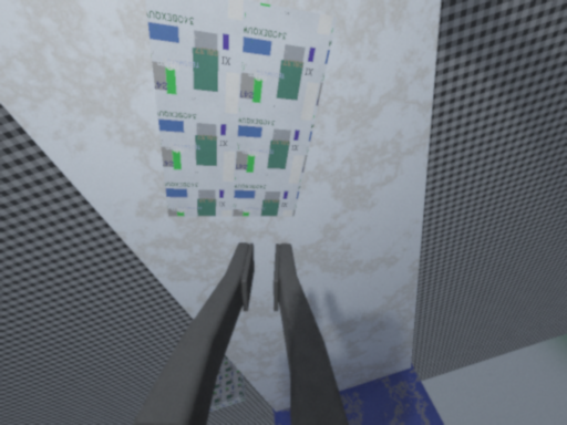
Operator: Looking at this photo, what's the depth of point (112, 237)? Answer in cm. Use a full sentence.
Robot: Point (112, 237) sits 153.3 cm from the camera.
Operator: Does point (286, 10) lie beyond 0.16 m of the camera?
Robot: Yep.
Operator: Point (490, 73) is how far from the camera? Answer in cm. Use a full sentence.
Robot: In camera coordinates, point (490, 73) has a depth of 138.9 cm.
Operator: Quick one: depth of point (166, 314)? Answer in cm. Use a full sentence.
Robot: From the viewpoint of this photo, point (166, 314) is 201.1 cm away.
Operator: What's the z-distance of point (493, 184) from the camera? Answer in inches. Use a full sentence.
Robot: The depth of point (493, 184) is 73.2 in.
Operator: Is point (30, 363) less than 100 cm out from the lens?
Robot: Nope.
